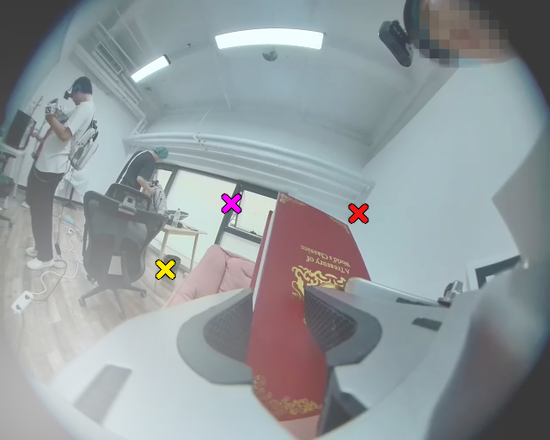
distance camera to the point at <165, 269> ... 4.5 feet
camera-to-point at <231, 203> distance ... 7.1 feet
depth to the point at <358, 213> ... 5.2 feet
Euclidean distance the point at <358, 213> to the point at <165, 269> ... 9.0 feet
